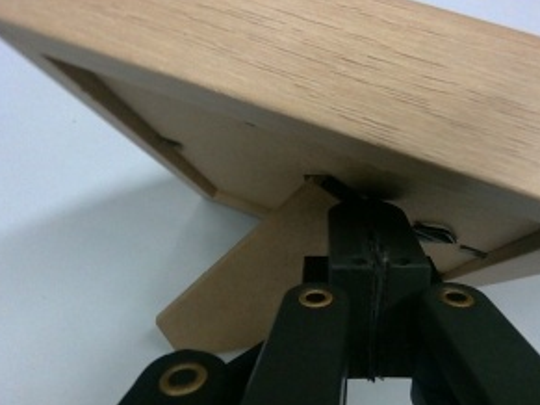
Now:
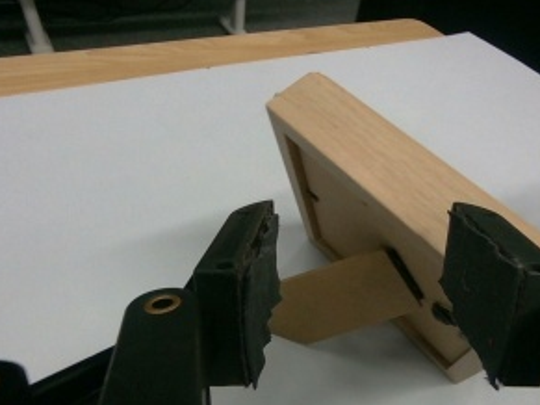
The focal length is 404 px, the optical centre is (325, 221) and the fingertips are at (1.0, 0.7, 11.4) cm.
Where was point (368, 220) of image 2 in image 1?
[269, 146]
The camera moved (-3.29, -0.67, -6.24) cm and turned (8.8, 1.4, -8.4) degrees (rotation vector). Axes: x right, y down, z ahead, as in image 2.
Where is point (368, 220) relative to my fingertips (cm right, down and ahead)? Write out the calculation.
Match in image 1: (269, 146)
Lens distortion: small
With the camera's turn undone = (269, 146) rotated by (-8.8, -1.4, 8.4) degrees = (267, 201)
Disparity in x = 267 − 368 = -101 px
Pixels from centre = 267 − 325 = -58 px
Depth = (focal length × move right − pixels from centre × move ahead) ÷ disparity = (404 × (-3.29) − (-58) × (-6.24)) ÷ (-101) = (-1329.16 − 361.92) ÷ (-101) = -1691.08 ÷ (-101) = 16.7 cm
Right of the camera = (x − centre x) × depth ÷ focal length = (368 − 325) × 16.7 ÷ 404 = 1.8 cm
Down from the camera = (y − centre y) × depth ÷ focal length = (220 − 221) × 16.7 ÷ 404 = 0.0 cm
Offset = (right, down, depth) − fingertips = (1.8, 0.0, 16.7) − (1.0, 0.7, 11.4) = (0.8, -0.7, 5.3) cm
Is that point where the fingertips would close? no
